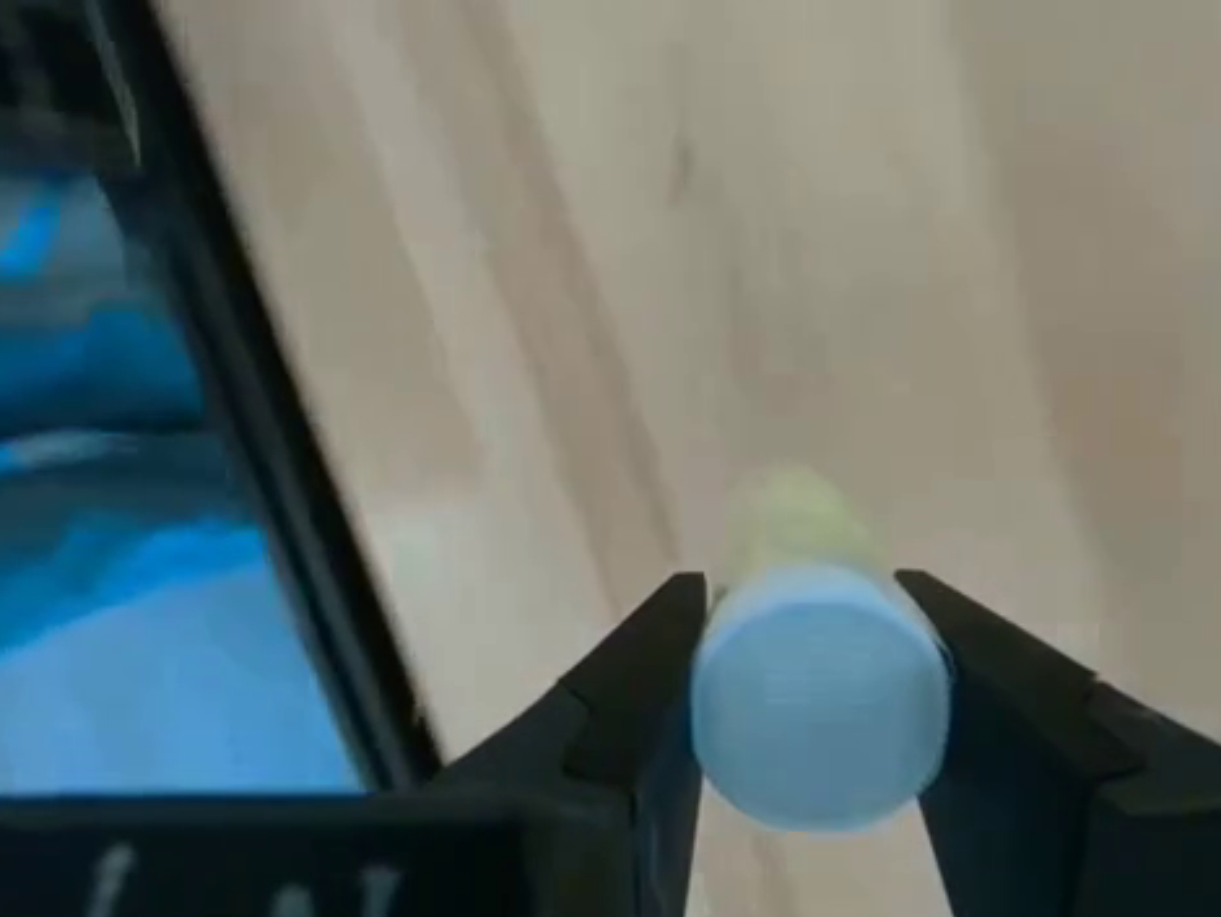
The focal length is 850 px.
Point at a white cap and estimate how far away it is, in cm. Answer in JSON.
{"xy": [817, 697], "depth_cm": 7.9}
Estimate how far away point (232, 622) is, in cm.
120.4
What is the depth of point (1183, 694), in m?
0.19
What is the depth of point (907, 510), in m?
0.20
